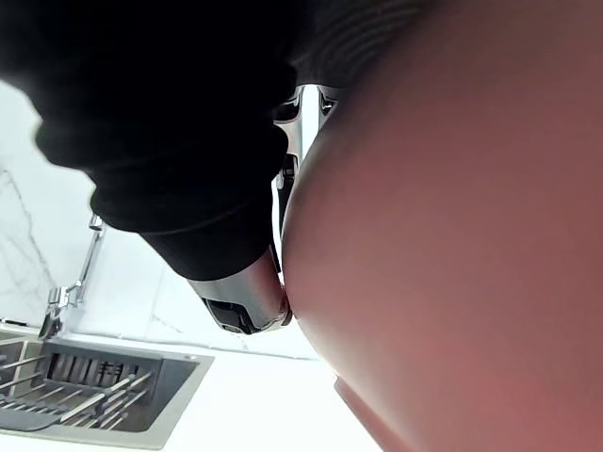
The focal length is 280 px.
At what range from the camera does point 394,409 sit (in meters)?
0.074

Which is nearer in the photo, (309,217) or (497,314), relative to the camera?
(497,314)

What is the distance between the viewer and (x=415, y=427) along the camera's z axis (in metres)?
0.070

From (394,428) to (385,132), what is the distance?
7.7cm

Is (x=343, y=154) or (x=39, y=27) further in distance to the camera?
(x=343, y=154)

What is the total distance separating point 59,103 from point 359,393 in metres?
0.095

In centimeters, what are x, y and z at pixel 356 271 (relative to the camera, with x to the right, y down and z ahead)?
(1.6, 0.9, 7.1)

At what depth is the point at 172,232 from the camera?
0.062 metres

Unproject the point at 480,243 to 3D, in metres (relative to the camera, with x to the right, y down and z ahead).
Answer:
(0.031, 0.001, 0.047)

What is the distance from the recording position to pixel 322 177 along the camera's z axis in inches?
2.92

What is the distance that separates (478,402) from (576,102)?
5.4 cm

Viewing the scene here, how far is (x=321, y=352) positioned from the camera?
0.092m

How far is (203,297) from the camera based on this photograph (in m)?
0.088

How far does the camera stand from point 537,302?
0.043 metres

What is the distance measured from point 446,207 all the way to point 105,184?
0.065m

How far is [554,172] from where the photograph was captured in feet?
0.131

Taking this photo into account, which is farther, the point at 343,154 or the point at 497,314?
the point at 343,154

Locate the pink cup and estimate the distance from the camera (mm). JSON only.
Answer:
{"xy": [453, 235], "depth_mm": 50}
